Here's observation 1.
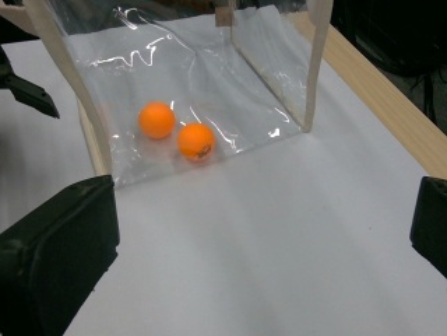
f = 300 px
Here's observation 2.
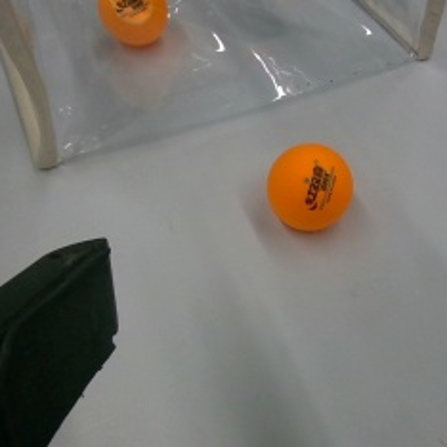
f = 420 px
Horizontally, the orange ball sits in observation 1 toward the left.
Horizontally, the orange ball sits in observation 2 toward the right.
